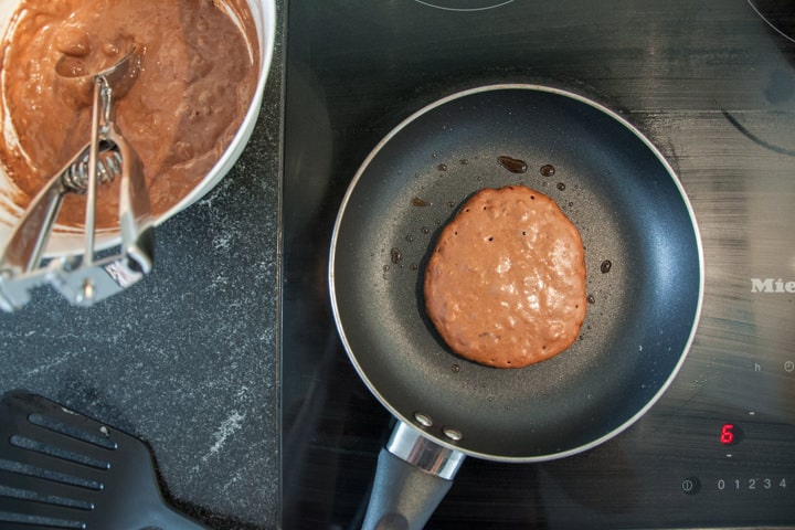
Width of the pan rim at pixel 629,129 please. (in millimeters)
233 mm

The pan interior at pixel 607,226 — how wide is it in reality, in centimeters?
23.9 cm

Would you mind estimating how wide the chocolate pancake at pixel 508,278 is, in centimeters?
10.0 cm

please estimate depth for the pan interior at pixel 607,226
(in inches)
19.6 in

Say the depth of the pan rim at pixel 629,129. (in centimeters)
46.9 cm

